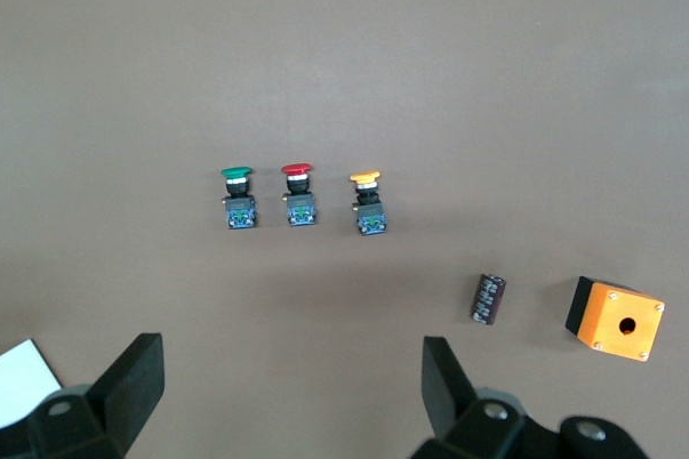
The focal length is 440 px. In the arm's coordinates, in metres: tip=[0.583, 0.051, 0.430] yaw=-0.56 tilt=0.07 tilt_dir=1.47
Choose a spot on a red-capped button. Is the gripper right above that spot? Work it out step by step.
Red-capped button: at (302, 168)
Where the gripper would land: (325, 213)
Error right in the picture ~ -0.028 m
Error up in the picture ~ 0.062 m
Picture right, in the arm's axes = (cos(yaw), sin(yaw)) = (cos(-0.56), sin(-0.56)) = (0.847, -0.531)
Picture up, in the arm's axes = (-sin(yaw), cos(yaw)) = (0.531, 0.847)
Move = error right * picture right + error up * picture up = -0.028 * (0.847, -0.531) + 0.062 * (0.531, 0.847) = (0.009, 0.067) m
Goal = tip + move = (0.583, 0.051) + (0.009, 0.067) = (0.592, 0.118) m
Distance to move = sqrt(0.009**2 + 0.067**2) = 0.068 m
Lined up (within 0.02 m)? 0.068 >= 0.02, so no
